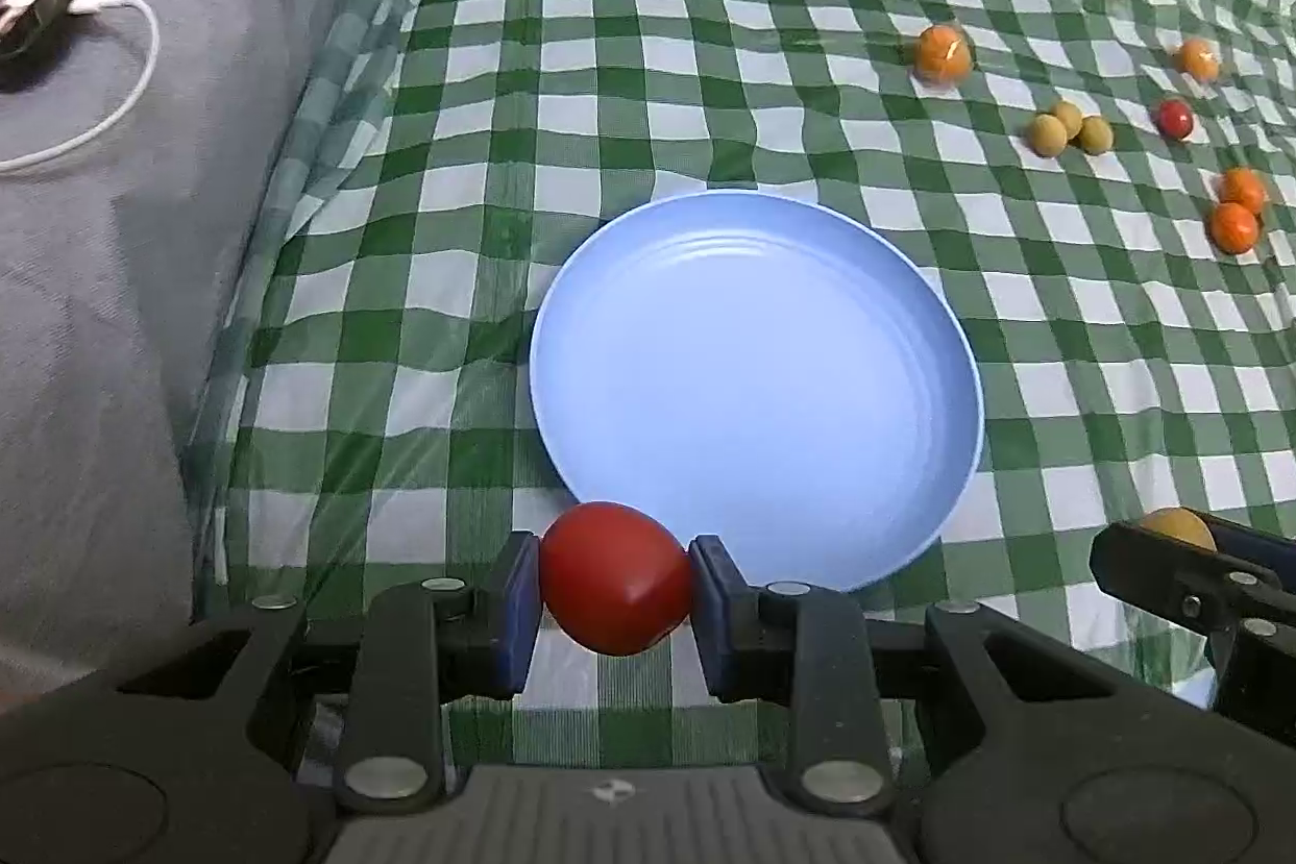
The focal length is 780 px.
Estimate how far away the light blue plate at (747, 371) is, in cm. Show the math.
Real size ≈ 19.3 cm
Opposite edges: (553, 281), (966, 481)
Size in the image = √((966 − 553)² + (481 − 281)²) = 459 px
Depth = focal length × real size / size in the image = 780 × 19.3 / 459 = 32.8 cm
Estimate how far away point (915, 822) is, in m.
0.053
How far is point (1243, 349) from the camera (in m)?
0.362
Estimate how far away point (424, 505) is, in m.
0.296
